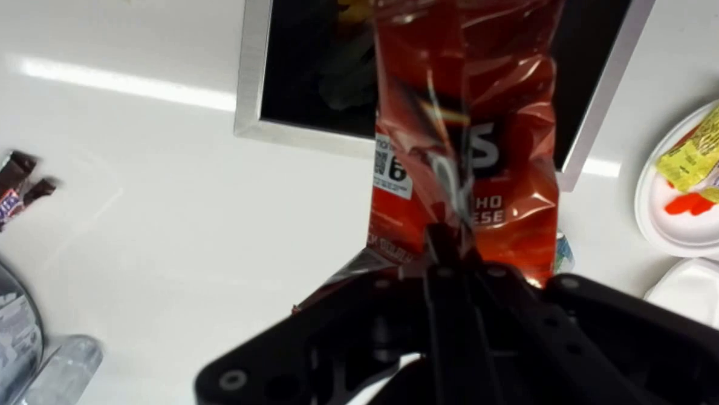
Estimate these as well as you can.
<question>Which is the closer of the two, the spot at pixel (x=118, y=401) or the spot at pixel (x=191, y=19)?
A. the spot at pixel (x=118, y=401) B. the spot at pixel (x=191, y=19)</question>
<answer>B. the spot at pixel (x=191, y=19)</answer>
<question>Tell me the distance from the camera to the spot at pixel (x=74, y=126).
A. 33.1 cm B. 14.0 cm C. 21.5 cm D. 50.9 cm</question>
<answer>A. 33.1 cm</answer>
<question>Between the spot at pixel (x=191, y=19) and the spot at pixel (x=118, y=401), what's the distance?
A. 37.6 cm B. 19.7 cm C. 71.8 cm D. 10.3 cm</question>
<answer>A. 37.6 cm</answer>
